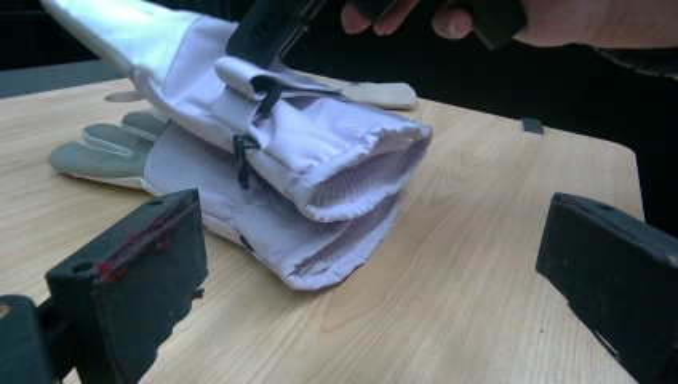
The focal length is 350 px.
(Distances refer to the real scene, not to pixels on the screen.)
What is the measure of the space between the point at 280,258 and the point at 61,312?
106 millimetres

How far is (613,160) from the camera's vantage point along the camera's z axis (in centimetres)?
32.6

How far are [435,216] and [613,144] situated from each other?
265 millimetres

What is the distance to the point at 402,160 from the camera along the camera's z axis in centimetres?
20.4

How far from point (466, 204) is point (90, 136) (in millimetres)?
284

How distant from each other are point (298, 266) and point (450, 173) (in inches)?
6.90

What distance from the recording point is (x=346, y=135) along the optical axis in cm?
16.4

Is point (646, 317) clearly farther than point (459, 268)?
No

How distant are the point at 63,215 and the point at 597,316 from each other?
0.269 metres

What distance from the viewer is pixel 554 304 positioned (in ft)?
0.564

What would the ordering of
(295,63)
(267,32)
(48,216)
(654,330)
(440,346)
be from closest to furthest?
1. (654,330)
2. (440,346)
3. (267,32)
4. (48,216)
5. (295,63)

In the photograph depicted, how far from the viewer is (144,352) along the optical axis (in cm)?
6.5

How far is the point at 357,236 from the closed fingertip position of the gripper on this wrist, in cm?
8.1

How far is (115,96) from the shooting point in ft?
1.385

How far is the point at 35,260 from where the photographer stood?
0.593 ft

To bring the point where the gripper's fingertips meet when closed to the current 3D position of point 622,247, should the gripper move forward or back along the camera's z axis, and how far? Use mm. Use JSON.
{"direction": "back", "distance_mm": 45}

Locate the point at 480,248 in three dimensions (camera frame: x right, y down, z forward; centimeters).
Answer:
(8.4, 3.4, 20.7)

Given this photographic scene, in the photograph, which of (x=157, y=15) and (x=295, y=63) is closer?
(x=157, y=15)

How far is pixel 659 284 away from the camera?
0.062 m

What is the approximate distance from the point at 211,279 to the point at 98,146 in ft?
0.526

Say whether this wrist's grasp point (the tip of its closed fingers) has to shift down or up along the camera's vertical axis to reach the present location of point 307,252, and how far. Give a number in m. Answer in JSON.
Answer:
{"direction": "down", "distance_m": 0.020}

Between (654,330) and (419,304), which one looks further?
(419,304)

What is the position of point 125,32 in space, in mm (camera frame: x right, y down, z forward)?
(-114, -85, 184)

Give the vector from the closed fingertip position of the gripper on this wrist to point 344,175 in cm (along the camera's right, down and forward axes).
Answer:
(-0.7, -1.6, 5.4)

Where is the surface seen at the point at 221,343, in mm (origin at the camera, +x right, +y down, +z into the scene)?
(-50, 64, 146)

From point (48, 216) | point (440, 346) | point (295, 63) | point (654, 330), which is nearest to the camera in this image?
point (654, 330)

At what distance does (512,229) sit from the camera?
0.225 m
